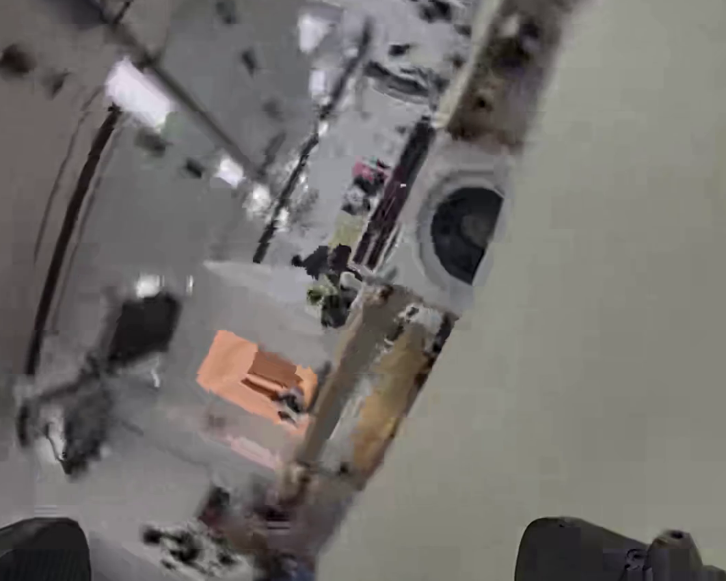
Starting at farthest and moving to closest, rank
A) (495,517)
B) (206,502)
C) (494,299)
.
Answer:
(206,502) → (494,299) → (495,517)

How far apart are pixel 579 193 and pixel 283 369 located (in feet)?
21.032

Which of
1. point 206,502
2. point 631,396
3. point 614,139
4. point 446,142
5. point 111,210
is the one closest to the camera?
point 631,396

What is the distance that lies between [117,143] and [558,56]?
22.277ft

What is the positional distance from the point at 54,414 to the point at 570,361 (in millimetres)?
6262

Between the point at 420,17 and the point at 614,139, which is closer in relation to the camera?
the point at 614,139

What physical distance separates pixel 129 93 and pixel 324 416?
3567 millimetres

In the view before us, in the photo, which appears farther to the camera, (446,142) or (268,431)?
(268,431)

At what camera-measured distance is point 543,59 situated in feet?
10.360

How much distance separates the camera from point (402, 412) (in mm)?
1447

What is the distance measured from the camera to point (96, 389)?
5161 mm

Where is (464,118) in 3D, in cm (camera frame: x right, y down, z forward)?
(39.1, -63.8, 135.2)

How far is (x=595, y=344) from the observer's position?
1.261ft

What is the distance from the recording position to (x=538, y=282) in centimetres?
58.8

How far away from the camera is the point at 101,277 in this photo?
6.334 metres

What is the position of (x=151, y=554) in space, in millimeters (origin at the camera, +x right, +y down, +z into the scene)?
(-2515, 3250, 3539)

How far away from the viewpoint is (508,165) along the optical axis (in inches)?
52.81

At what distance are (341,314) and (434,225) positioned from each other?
58.75 inches

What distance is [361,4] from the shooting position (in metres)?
5.576

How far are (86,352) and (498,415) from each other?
6.786 meters

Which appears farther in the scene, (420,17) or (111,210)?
(111,210)

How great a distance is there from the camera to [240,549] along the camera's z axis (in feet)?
12.097

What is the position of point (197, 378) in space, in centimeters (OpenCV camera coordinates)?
(-282.5, 149.8, 615.4)
